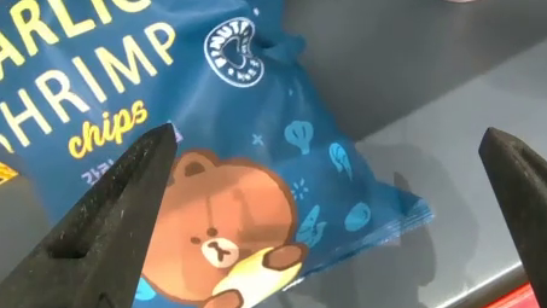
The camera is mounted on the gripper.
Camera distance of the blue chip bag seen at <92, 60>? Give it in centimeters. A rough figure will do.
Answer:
About 16 cm.
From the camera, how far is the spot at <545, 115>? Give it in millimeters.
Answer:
About 259 mm.
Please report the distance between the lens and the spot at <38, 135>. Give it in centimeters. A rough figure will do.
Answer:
About 15 cm.
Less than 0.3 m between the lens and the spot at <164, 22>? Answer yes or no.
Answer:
Yes.
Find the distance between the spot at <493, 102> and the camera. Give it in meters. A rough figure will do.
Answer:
About 0.27 m.
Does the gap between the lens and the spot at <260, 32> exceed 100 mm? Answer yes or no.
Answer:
Yes.
